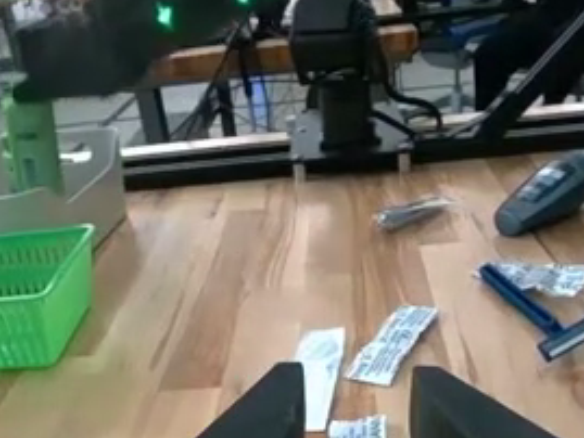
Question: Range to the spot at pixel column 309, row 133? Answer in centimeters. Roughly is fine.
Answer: Around 78 centimeters.

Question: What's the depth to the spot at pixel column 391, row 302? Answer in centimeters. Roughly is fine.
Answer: I'd estimate 47 centimeters.

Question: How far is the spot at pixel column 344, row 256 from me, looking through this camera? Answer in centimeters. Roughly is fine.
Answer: Around 54 centimeters.

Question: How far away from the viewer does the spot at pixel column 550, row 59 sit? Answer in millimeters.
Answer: I'd estimate 722 millimeters.

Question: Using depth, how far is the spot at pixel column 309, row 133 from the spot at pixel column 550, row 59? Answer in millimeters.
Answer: roughly 257 millimeters

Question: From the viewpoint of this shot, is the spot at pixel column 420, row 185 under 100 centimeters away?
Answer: Yes.

